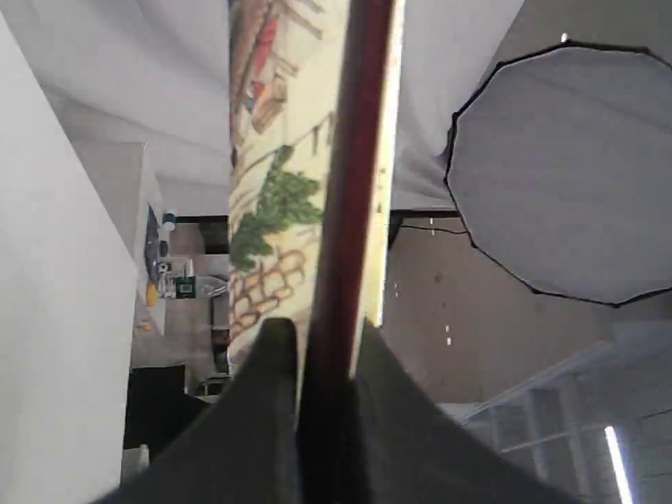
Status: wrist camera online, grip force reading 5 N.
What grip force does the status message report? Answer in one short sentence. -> The reported grip force is 5 N.
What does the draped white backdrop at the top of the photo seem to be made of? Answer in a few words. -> Fabric or cloth
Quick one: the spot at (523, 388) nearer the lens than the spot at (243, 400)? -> No
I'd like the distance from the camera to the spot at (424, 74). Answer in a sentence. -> Along the camera's viewing axis, the spot at (424, 74) is 1.65 meters out.
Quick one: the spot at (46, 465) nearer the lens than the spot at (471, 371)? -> Yes
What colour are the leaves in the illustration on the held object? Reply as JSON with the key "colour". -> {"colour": "green"}
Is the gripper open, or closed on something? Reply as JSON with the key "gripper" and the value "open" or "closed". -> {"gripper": "closed"}
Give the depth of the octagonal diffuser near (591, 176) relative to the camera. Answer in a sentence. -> Relative to the camera, the octagonal diffuser near (591, 176) sits at a depth of 1.84 meters.
